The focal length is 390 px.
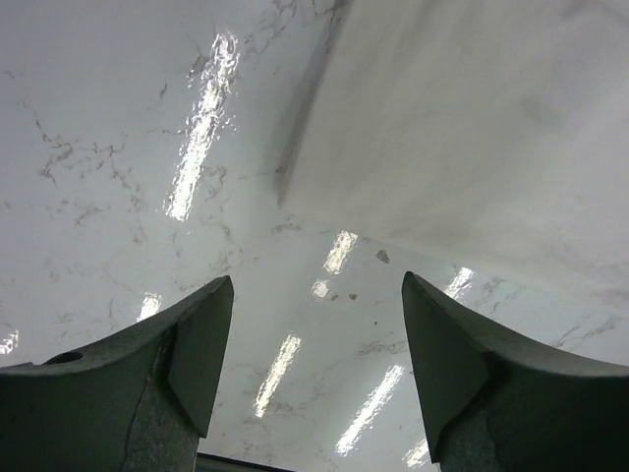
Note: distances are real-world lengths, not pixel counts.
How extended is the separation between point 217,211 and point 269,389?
143 mm

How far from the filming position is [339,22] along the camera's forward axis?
6.88 inches

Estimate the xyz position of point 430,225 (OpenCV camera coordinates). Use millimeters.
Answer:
(65, -7, 226)

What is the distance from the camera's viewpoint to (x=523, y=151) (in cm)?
20.9

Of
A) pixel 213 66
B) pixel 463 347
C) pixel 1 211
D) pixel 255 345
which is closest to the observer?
pixel 463 347

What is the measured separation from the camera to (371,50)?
0.181 m

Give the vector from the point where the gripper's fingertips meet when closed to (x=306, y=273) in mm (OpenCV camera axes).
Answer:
(-7, 3, 86)

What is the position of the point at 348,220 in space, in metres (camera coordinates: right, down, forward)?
(0.016, -0.010, 0.221)

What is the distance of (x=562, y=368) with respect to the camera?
63 mm

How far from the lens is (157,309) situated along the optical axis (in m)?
0.240

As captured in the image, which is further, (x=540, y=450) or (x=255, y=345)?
(x=255, y=345)

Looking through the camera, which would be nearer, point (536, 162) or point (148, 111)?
point (148, 111)

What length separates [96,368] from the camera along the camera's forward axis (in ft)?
0.211

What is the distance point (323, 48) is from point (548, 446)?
174mm

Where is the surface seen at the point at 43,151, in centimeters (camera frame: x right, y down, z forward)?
(-13.9, -4.3, 19.2)

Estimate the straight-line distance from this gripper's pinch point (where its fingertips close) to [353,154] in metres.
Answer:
0.085

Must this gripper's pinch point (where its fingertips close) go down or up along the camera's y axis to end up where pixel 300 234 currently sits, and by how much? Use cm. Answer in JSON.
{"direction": "up", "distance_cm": 2.0}

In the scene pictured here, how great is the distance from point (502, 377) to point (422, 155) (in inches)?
6.12

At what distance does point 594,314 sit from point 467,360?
0.242m

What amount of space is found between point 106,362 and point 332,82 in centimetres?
15.9

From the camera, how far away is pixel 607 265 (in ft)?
0.810

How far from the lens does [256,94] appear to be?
18.7 centimetres

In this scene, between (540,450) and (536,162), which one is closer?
(540,450)

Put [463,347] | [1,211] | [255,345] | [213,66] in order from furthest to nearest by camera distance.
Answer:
[255,345] → [1,211] → [213,66] → [463,347]

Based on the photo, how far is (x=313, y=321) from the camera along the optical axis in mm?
252

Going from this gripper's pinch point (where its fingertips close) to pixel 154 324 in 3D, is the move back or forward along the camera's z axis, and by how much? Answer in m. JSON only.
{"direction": "back", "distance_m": 0.053}

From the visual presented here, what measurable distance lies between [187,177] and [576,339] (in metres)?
0.286
